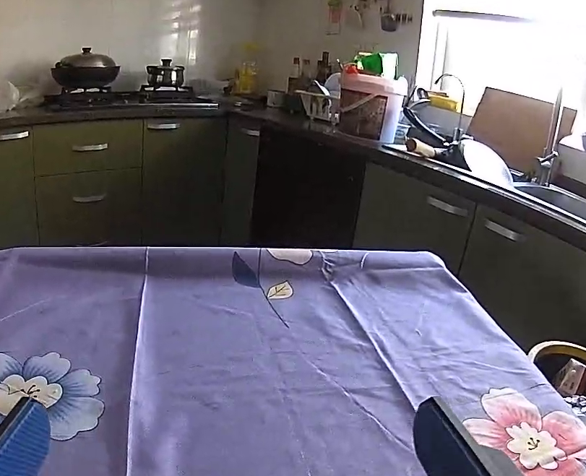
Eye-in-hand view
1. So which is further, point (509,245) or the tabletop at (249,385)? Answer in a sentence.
Point (509,245) is further.
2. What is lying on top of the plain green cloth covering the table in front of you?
The cloth is actually purple with a flower pattern, and nothing is lying on it apart from your gripper's fingers showing in front of it.
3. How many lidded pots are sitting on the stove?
Two pots.
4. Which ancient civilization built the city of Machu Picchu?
Machu Picchu was built by the Inca in the 15th century.
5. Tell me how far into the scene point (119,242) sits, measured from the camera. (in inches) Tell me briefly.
Close to 72.9 inches.
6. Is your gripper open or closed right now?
It's open.
